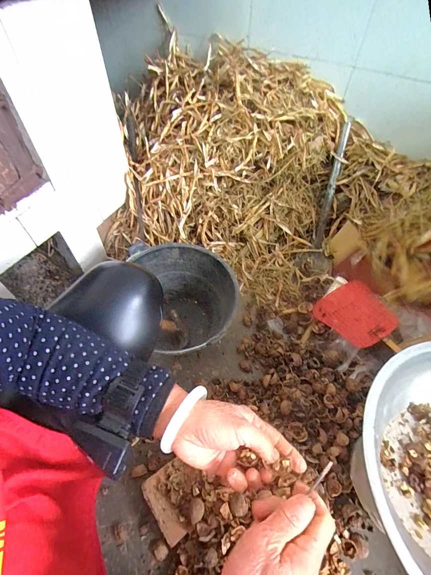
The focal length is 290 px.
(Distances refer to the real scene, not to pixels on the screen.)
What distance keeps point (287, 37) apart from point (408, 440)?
967mm

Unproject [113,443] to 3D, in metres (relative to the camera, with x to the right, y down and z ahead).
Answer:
(-0.104, 0.159, 0.291)

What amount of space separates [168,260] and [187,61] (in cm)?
60.1

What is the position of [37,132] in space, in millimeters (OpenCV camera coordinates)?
(-595, -518, 954)

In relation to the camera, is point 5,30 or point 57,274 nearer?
point 5,30

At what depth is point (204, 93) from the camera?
2.772 ft

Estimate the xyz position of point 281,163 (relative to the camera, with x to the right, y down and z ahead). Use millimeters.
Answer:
(192, -362, 832)

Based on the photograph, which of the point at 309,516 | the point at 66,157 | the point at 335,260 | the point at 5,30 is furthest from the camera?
the point at 66,157

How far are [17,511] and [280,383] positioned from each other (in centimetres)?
53.0

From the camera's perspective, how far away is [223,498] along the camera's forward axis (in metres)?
0.509

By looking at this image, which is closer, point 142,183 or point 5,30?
point 5,30

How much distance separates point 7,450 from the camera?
332mm

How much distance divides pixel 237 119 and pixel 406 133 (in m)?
0.501

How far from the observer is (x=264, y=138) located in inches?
31.51

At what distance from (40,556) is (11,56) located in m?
0.932

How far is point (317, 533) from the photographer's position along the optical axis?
0.805 ft

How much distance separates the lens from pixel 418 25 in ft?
2.192

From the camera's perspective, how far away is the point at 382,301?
757 mm

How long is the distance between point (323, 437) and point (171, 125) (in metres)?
0.924

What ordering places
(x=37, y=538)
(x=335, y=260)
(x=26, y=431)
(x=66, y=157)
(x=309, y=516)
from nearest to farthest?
(x=309, y=516) → (x=37, y=538) → (x=26, y=431) → (x=335, y=260) → (x=66, y=157)

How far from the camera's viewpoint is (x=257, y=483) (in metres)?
0.294

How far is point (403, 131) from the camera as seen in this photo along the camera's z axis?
83.8 cm
